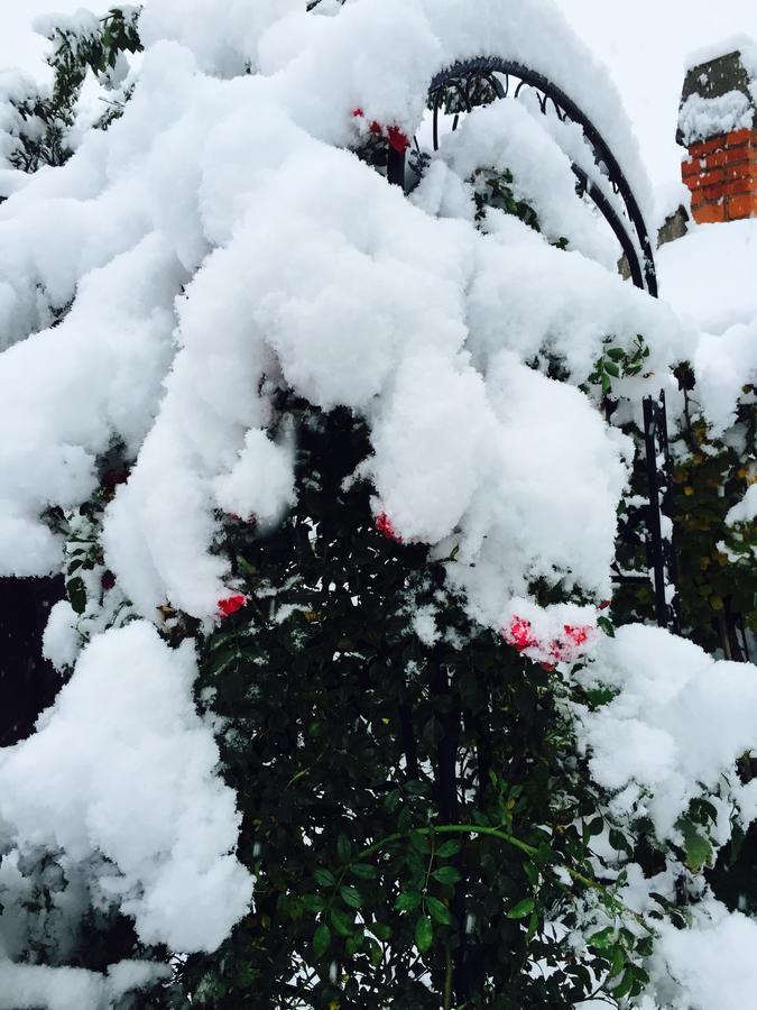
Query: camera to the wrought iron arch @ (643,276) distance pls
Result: Looks like 2.09 metres.
